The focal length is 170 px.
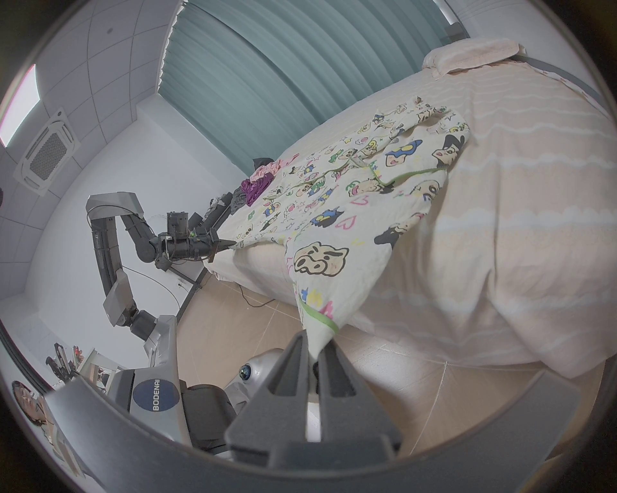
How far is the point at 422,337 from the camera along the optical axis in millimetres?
176

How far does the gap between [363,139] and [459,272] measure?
0.40 m

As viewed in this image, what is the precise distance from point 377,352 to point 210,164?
321.1 centimetres

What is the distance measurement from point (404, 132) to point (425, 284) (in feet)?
0.94

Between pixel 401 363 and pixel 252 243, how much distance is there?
1.746 ft

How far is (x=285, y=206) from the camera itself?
0.42 metres

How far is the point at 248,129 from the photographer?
6.231 feet

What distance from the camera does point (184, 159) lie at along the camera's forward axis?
6.949 ft

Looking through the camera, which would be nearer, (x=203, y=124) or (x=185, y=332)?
(x=185, y=332)

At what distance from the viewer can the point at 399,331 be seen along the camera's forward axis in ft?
0.65

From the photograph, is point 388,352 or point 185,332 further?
point 185,332

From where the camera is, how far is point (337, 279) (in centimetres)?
9.1

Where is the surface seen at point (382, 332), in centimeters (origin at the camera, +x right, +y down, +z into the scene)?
(11.8, 13.6, 23.5)

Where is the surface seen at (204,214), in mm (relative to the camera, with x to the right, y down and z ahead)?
(-1722, -534, 2467)

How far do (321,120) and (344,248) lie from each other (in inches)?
76.81

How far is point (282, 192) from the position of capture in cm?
54.2

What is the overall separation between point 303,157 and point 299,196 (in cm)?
45.9

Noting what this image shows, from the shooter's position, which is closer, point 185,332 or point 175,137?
point 185,332

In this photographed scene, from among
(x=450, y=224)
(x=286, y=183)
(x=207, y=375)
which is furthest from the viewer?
(x=207, y=375)

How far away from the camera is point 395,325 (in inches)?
7.62

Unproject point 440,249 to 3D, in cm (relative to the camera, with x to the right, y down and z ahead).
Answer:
(11.3, 0.2, 11.9)

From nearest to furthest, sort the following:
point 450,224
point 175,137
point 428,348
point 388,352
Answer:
1. point 450,224
2. point 428,348
3. point 388,352
4. point 175,137

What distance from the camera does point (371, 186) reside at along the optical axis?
20.7 cm
